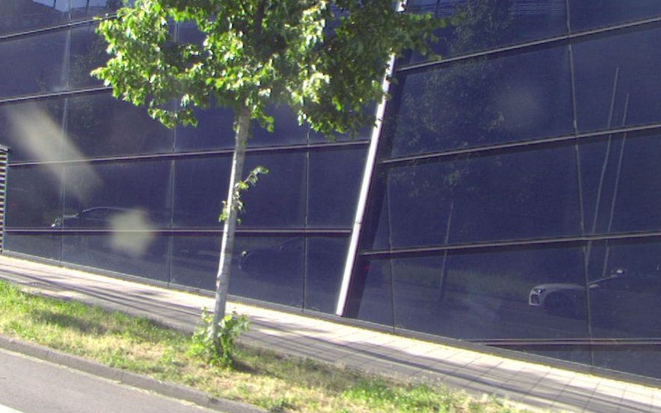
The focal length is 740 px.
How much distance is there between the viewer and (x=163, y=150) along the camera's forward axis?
13.5 m

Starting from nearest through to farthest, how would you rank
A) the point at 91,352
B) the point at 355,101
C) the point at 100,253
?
1. the point at 91,352
2. the point at 355,101
3. the point at 100,253

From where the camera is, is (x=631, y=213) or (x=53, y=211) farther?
(x=53, y=211)

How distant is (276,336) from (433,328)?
2.71 metres

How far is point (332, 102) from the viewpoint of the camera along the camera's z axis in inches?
334

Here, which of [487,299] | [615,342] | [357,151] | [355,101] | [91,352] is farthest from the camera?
[357,151]

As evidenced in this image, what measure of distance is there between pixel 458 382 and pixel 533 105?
4.26 meters

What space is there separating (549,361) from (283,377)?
4638 mm

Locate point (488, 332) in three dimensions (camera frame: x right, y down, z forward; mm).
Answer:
(2214, 1756, 11058)

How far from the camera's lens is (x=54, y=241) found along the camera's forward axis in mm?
14485

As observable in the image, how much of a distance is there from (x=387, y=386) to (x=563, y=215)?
4263 mm

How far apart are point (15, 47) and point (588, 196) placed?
1158cm

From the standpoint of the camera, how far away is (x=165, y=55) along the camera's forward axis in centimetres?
789

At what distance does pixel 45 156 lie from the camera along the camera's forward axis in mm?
14765

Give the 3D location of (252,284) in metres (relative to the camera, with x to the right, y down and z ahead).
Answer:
(-1.33, 1.28, 12.60)

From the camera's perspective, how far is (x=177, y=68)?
25.0 feet

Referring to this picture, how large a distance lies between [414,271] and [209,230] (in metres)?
3.71

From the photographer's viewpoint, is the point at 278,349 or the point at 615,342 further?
the point at 615,342

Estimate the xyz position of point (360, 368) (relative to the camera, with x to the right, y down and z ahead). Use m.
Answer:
(0.33, 1.79, 8.58)

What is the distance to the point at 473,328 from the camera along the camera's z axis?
36.6 ft

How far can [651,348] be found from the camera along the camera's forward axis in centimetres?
1029

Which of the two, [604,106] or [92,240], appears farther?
[92,240]

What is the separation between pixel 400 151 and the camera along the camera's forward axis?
11.8m
